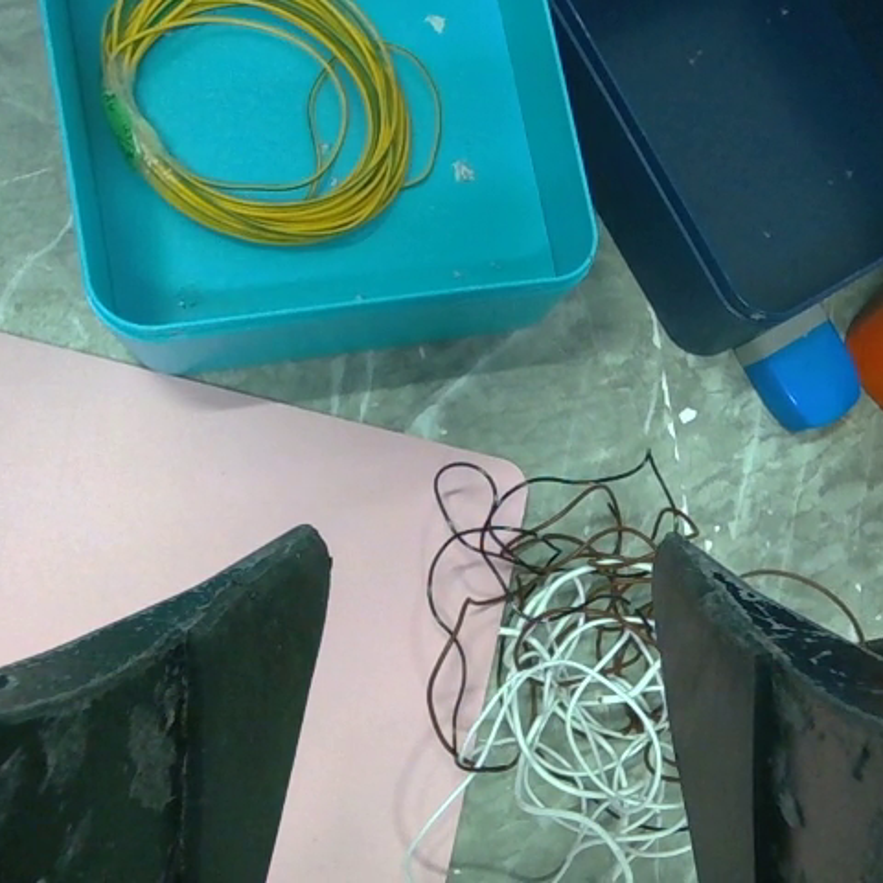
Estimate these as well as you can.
The blue eraser: which way does the yellow coil have to move to get there, right or left?
Answer: right
For moving the blue eraser to the yellow coil, state the direction in the image: up or down.
Answer: up
